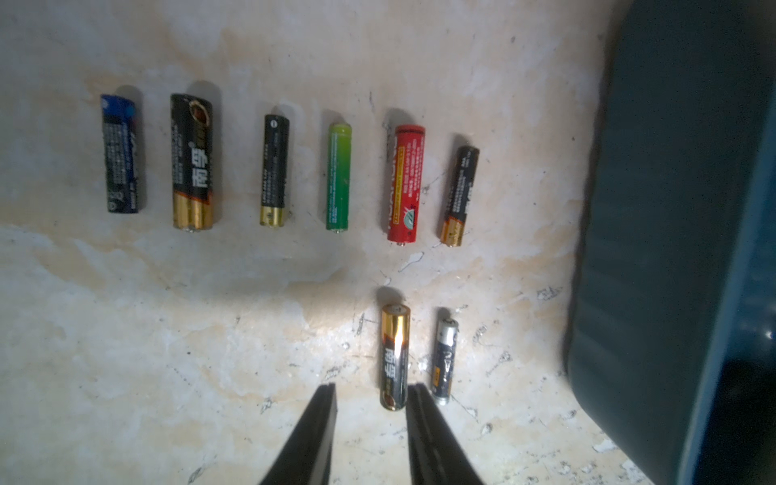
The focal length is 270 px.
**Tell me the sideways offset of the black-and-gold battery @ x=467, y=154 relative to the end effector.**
Compared with the fingertips, the black-and-gold battery @ x=467, y=154 sits off to the side by 0.040 m right.

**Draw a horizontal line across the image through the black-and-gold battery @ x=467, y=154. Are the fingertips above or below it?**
The fingertips appear below the black-and-gold battery @ x=467, y=154 in the image.

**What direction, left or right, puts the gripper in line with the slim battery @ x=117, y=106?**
With the gripper as reference, the slim battery @ x=117, y=106 sits to the left.

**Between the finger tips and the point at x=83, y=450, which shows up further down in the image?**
In the image, the point at x=83, y=450 appears further down.

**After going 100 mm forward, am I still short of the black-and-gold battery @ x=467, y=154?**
No

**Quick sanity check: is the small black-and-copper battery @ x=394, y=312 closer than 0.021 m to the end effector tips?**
No

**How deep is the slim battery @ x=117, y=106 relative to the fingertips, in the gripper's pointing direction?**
The fingertips would draw level with the slim battery @ x=117, y=106 after a forward move of 0.052 m.

